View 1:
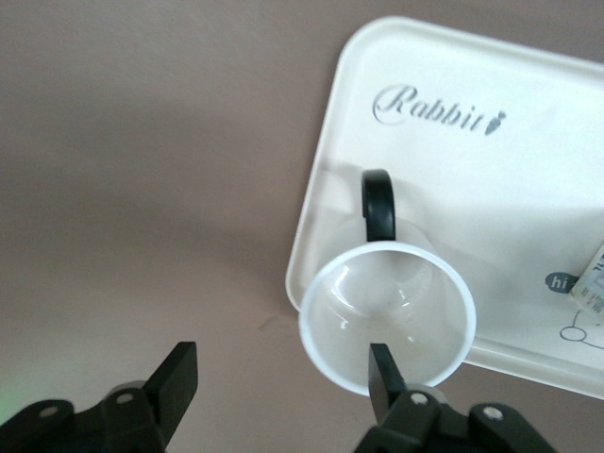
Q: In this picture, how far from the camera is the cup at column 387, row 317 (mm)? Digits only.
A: 280
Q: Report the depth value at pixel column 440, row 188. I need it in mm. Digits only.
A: 254
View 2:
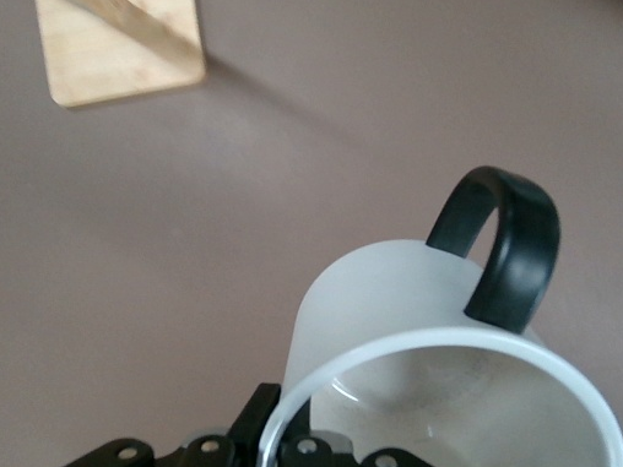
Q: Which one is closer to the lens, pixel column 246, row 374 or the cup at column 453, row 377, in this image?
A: cup at column 453, row 377
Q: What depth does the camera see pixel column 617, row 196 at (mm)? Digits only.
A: 451
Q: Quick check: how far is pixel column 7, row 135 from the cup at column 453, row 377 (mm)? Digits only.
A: 510
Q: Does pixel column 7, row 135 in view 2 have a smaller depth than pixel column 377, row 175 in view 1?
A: No
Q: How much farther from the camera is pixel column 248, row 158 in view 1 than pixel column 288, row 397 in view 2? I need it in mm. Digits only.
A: 147
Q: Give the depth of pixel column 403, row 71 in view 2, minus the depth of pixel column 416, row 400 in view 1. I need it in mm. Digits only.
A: 357
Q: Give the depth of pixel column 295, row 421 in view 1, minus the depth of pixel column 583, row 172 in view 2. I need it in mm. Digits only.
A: -124
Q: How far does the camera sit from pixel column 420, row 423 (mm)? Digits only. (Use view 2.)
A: 191
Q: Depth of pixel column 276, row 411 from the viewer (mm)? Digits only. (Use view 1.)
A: 327
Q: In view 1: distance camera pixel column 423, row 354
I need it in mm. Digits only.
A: 218
